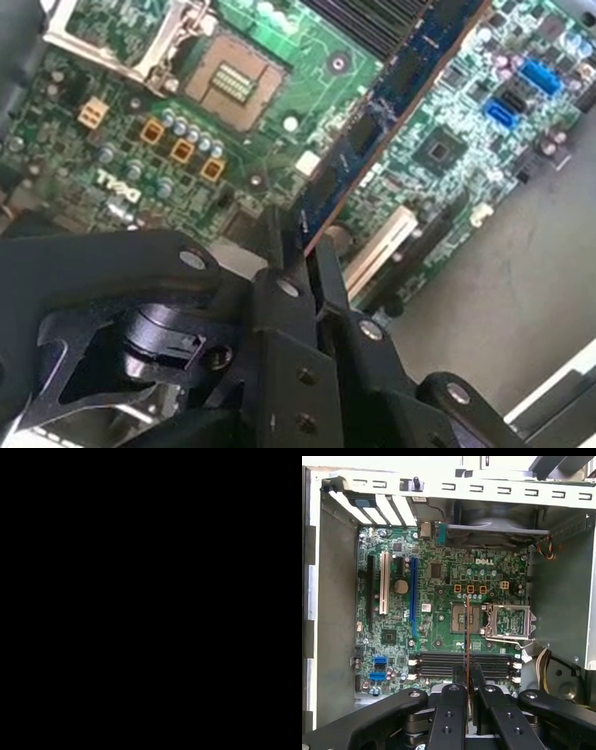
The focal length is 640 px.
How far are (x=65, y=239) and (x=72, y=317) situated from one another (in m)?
0.015

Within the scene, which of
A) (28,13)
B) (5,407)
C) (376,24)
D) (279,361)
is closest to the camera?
(5,407)

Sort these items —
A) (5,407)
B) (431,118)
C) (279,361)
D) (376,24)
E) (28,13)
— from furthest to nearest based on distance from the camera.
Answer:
(431,118), (376,24), (28,13), (279,361), (5,407)

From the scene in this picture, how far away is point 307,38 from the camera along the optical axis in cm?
32.3

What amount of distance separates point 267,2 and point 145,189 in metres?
0.119

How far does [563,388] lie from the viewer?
228mm

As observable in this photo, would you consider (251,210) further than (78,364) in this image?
Yes

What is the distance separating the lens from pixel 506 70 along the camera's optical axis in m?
0.322

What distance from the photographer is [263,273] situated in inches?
5.00

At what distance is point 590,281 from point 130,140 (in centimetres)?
23.5

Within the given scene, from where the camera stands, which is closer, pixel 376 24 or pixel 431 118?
pixel 376 24

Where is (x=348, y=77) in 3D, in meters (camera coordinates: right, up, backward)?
(0.026, 0.074, -0.332)

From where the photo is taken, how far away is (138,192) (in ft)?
1.171

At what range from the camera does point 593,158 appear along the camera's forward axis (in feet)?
1.046

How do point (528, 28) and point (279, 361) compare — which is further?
point (528, 28)

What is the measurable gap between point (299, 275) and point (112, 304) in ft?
0.155

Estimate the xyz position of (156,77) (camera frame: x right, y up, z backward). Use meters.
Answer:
(-0.071, 0.073, -0.324)

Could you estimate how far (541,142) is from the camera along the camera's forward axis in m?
0.345

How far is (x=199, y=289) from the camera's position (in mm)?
110

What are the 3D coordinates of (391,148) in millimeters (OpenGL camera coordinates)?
(49, 40, -349)

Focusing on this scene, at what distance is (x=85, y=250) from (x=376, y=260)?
0.275m

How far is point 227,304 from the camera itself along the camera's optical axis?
116 millimetres

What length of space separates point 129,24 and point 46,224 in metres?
0.106
